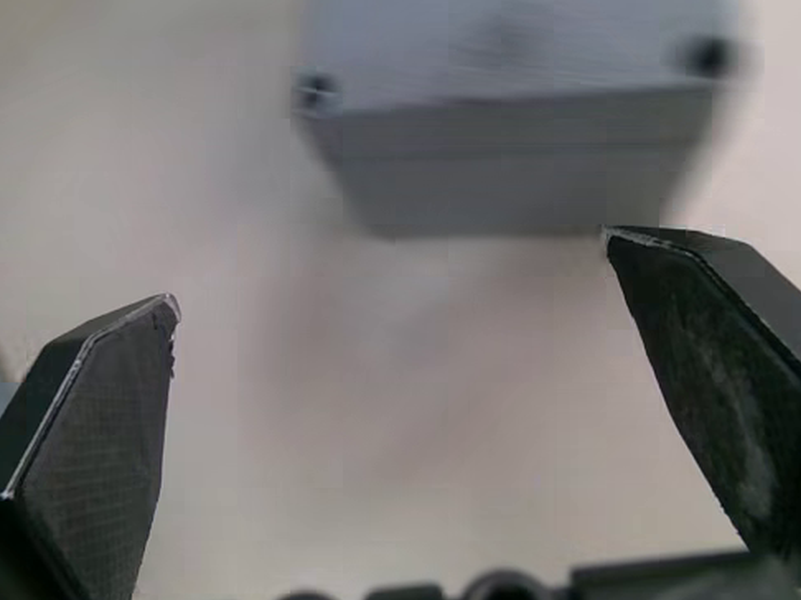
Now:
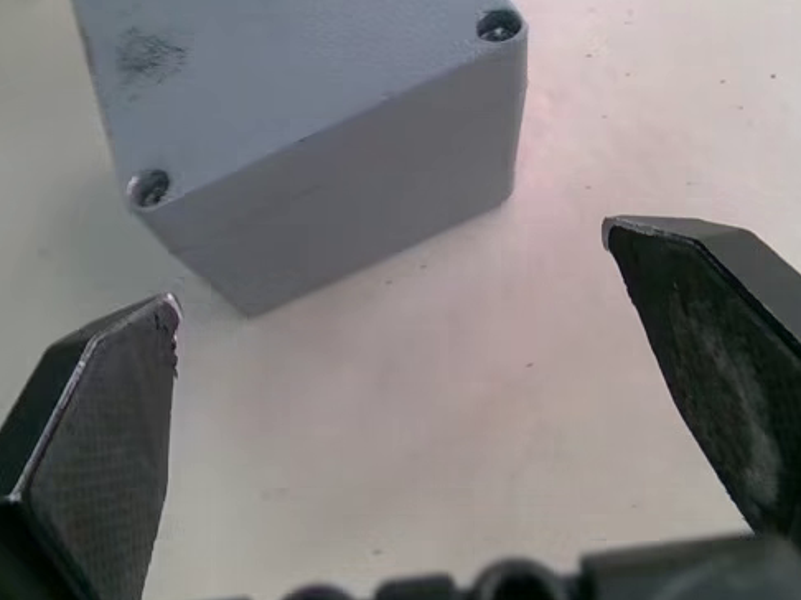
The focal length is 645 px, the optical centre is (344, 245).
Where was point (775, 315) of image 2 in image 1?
on the gripper
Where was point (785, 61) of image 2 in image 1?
out of view
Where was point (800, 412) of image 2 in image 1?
on the gripper
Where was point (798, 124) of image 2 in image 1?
out of view
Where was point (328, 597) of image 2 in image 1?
on the gripper
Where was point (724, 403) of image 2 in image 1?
on the gripper
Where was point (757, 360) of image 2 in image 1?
on the gripper
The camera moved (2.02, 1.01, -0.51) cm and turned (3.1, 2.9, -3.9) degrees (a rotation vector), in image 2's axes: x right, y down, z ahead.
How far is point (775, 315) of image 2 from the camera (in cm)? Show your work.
Same point in image 1: it moves with the camera, so can't triangulate
Depth by eye ≈ 6.4 cm
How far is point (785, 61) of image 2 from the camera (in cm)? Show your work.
Same point in image 1: out of view, so can't triangulate
Depth by eye ≈ 16.5 cm
